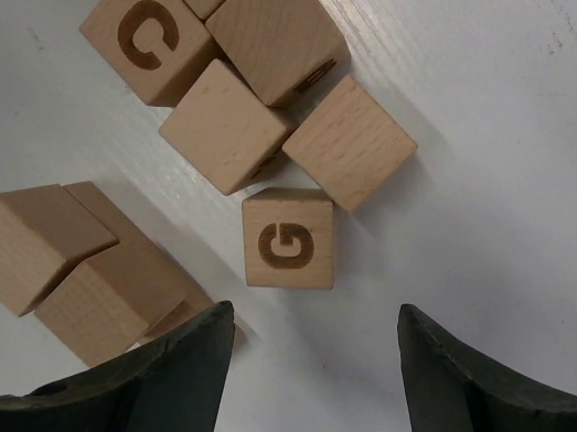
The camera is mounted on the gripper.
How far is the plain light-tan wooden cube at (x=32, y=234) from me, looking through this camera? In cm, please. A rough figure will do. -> Approximately 13 cm.
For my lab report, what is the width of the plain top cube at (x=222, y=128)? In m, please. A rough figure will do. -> The plain top cube at (x=222, y=128): about 0.03 m.
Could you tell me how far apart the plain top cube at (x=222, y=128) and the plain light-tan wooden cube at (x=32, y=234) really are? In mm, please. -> My estimate is 67 mm.
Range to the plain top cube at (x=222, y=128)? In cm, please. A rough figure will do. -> Its depth is about 13 cm.
